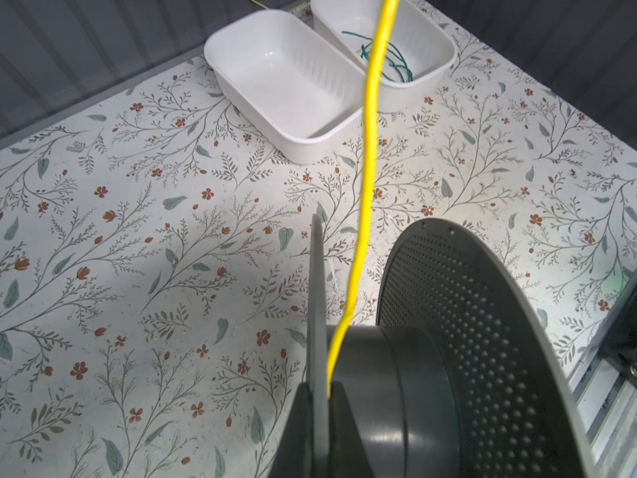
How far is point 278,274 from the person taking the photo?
1.158ft

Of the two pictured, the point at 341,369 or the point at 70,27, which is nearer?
the point at 341,369

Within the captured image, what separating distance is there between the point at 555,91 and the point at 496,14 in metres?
0.19

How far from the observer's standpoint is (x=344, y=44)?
424 millimetres

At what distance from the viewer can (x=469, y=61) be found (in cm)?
53.2

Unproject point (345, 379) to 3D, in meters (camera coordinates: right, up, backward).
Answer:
(0.011, -0.055, -0.116)

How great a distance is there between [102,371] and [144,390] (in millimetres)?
52

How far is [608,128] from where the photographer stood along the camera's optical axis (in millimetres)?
533

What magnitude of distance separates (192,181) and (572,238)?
21.83 inches

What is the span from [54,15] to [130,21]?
3.67 inches

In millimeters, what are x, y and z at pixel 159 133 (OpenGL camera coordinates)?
(-242, 149, -421)

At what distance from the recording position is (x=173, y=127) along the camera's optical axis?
0.43 metres

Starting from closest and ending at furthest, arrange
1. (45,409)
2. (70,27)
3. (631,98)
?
(45,409) → (70,27) → (631,98)

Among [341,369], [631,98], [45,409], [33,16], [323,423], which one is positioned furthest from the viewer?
[631,98]

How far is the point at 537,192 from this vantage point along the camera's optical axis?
1.411 feet

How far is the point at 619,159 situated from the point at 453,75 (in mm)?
303

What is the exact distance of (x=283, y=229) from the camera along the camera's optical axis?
377 millimetres

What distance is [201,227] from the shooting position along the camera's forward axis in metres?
0.37

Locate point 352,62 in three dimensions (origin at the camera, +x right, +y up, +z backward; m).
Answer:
(0.052, 0.248, -0.418)

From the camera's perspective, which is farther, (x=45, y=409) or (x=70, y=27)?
(x=70, y=27)

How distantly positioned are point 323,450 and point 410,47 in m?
0.60

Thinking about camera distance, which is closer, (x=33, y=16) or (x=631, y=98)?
(x=33, y=16)

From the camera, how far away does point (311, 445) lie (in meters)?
0.07
